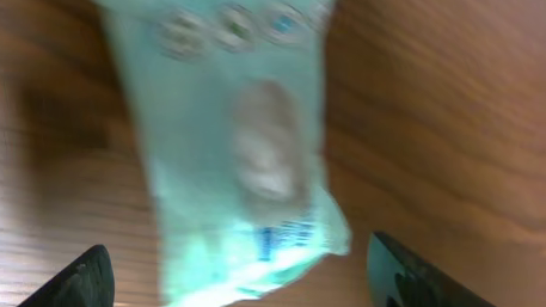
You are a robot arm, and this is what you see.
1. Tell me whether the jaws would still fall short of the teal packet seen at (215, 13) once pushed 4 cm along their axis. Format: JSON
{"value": true}
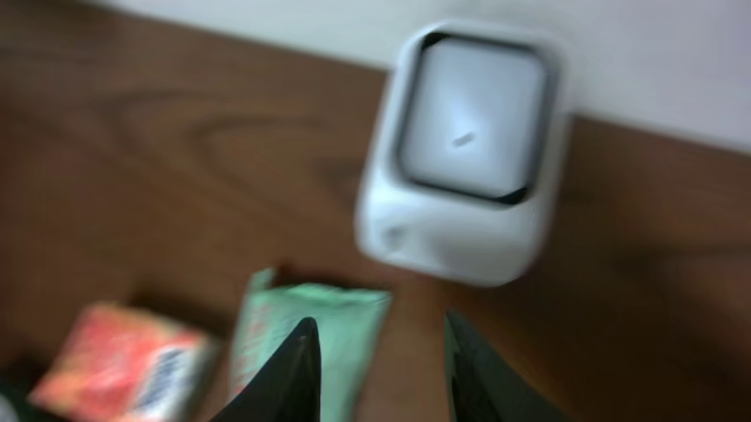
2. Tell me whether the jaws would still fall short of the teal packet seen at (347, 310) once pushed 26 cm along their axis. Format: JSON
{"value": false}
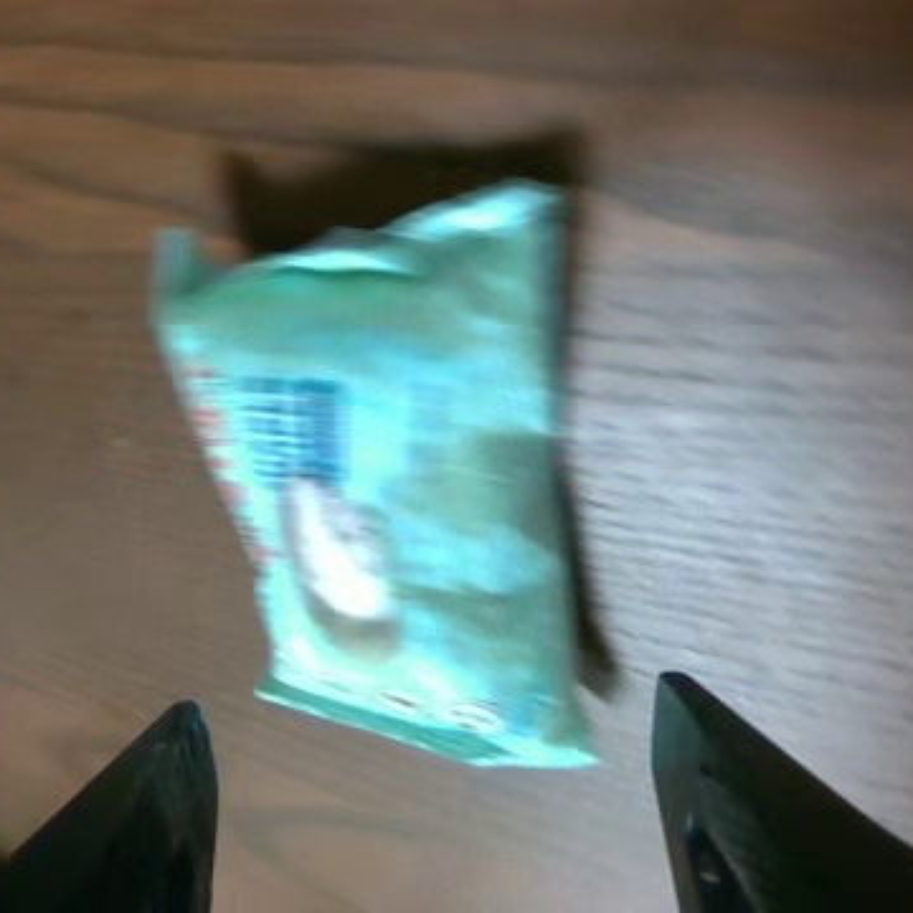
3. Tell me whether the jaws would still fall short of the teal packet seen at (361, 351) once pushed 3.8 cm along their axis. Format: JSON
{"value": true}
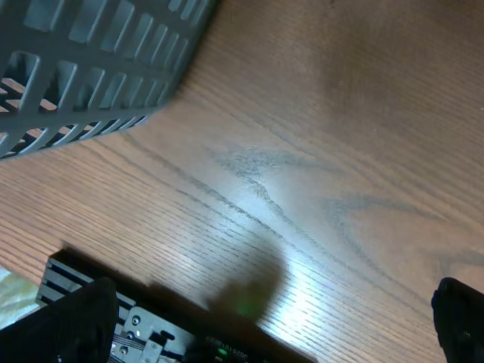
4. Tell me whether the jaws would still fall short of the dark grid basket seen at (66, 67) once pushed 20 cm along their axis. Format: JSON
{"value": false}
